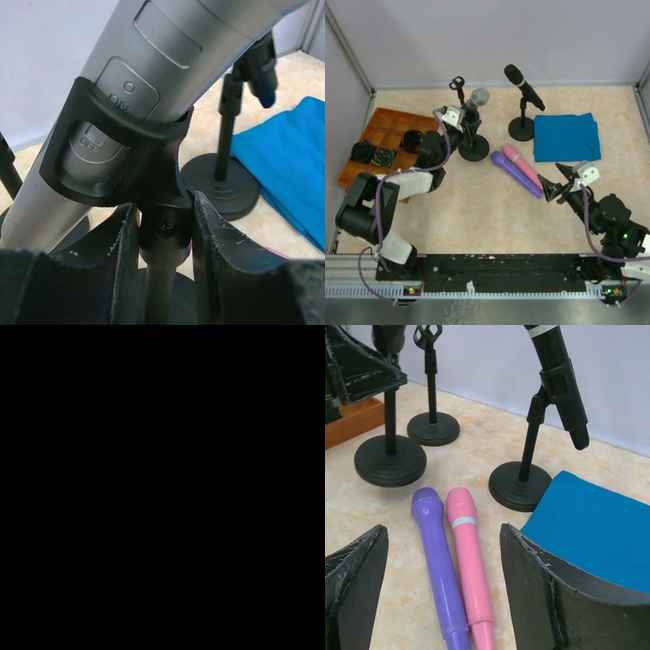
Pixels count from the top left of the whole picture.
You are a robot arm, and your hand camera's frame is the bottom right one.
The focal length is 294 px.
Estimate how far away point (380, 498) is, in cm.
48.9
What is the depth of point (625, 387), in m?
0.57
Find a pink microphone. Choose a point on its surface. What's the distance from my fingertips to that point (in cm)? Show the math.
Where the fingertips would meet: at (443, 529), depth ≈ 14.9 cm
Pink microphone: at (469, 555), depth ≈ 37.6 cm
Ahead = object depth − fingertip depth = 37.6 − 14.9 = 22.7 cm
Right of the fingertips ≈ 2.7 cm
Down from the fingertips ≈ 6.4 cm
Total distance = √(ahead² + right² + down²) = √(22.7² + 2.7² + 6.4²) = 23.7 cm
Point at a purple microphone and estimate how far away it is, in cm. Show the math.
Position in the image: (439, 558)
Edge pixels: (428, 572), (454, 567)
Size in pixels = √((454 − 428)² + (572 − 567)²) = 26 px
Real size ≈ 3.2 cm
Depth = focal length × real size ÷ size in pixels = 294 × 3.2 ÷ 26 = 36.2 cm
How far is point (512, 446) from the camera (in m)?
0.60
